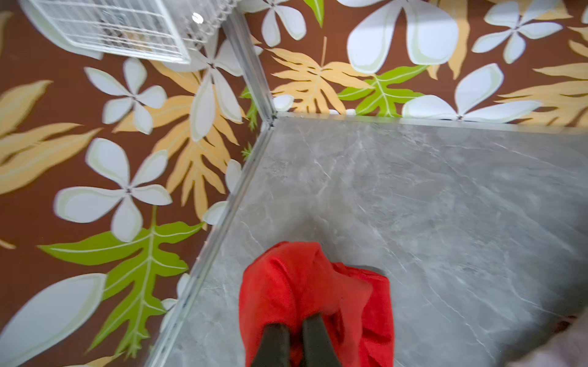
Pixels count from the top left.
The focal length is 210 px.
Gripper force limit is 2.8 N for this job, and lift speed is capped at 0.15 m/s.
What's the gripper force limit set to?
2.8 N

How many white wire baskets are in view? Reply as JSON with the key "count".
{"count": 1}

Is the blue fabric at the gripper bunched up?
The fabric at the gripper is red, not blue, and yes, it's bunched up.

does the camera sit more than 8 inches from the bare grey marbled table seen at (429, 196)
Yes

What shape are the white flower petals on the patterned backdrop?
They're rounded, elongated ovals that narrow toward the flower's centre.

